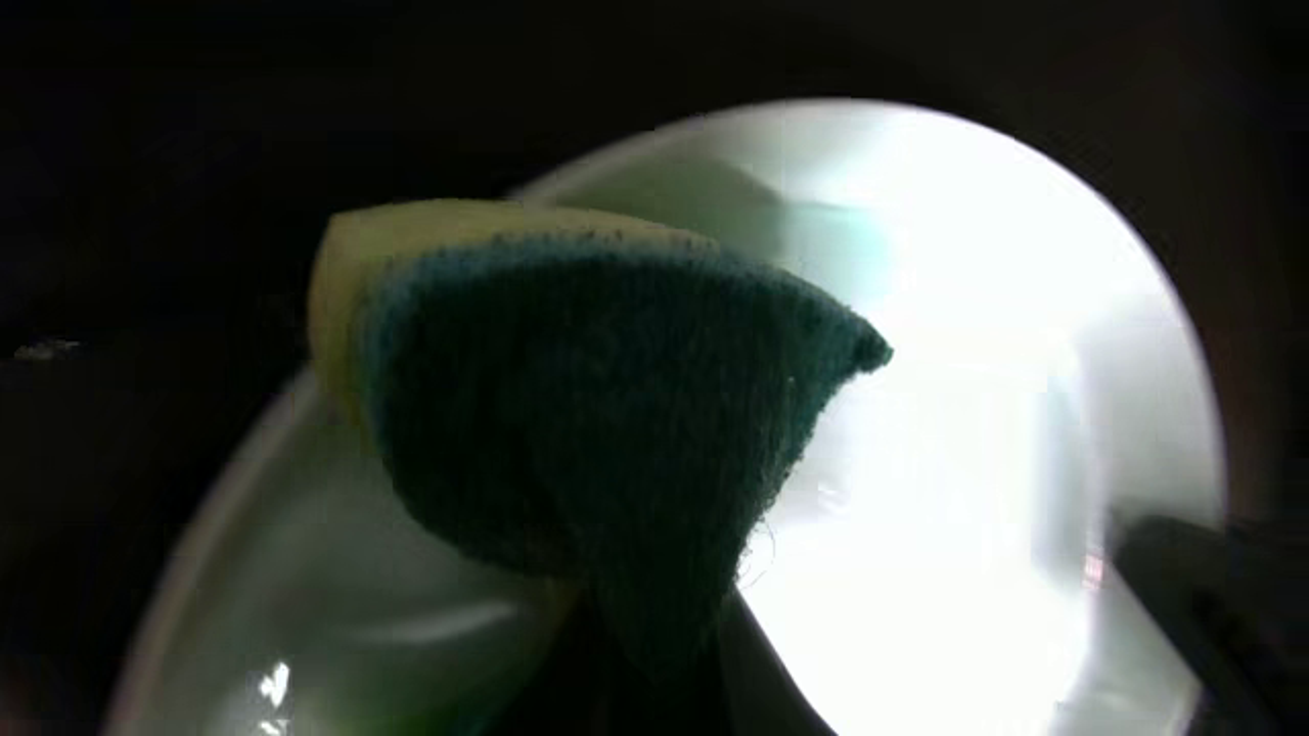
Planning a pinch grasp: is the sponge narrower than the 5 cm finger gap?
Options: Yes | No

No

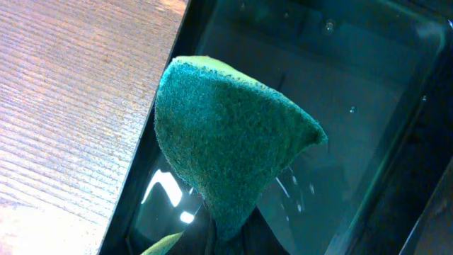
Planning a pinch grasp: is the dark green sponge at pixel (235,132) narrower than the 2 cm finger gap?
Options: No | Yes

No

